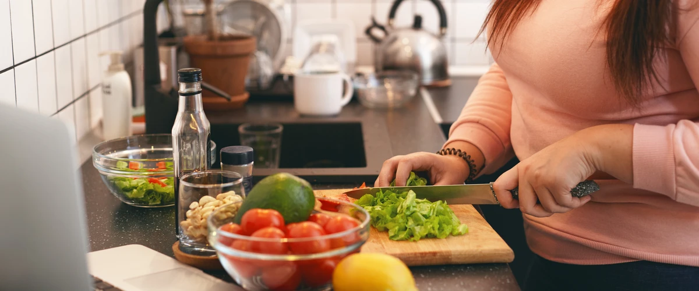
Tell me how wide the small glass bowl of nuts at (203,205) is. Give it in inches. 3 in
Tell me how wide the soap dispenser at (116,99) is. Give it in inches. 2 in
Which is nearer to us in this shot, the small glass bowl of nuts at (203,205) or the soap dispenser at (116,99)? the small glass bowl of nuts
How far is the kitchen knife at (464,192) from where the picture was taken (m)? 1.37 m
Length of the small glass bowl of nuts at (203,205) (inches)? 4 in
